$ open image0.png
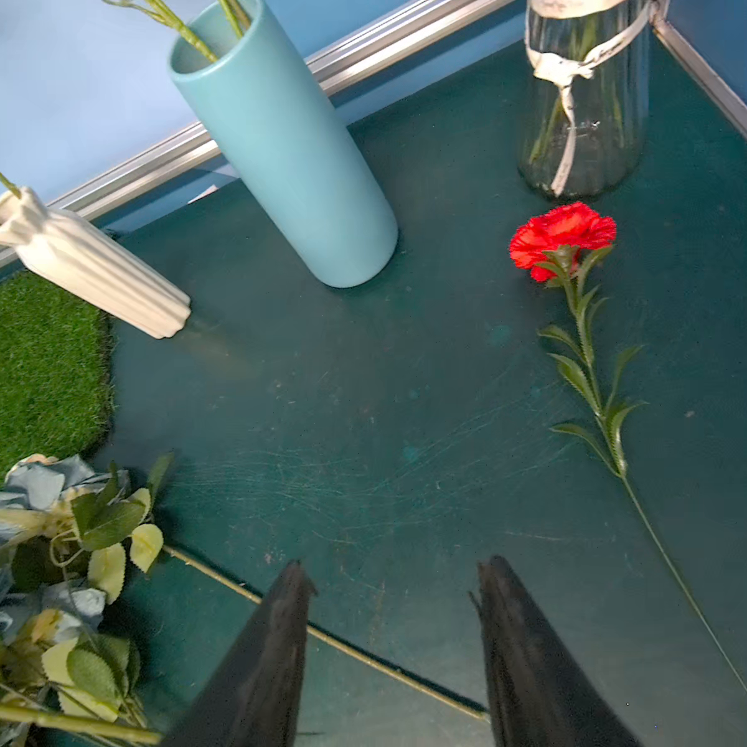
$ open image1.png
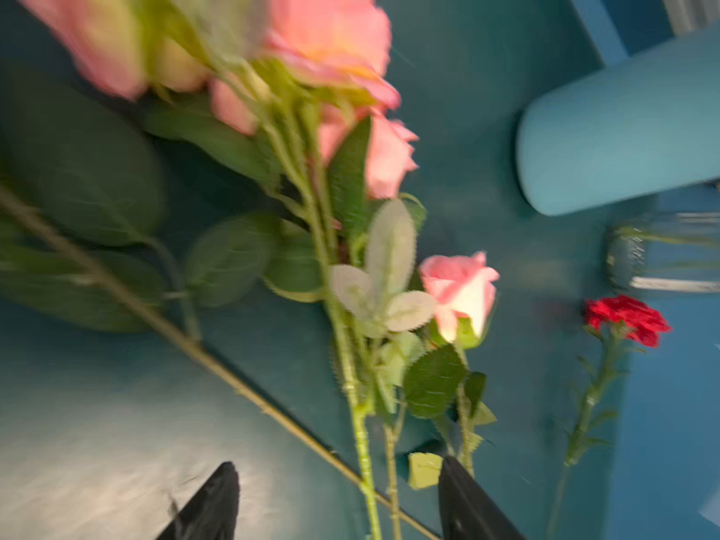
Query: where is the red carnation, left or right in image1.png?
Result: Right
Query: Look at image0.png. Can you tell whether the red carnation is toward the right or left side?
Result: Right
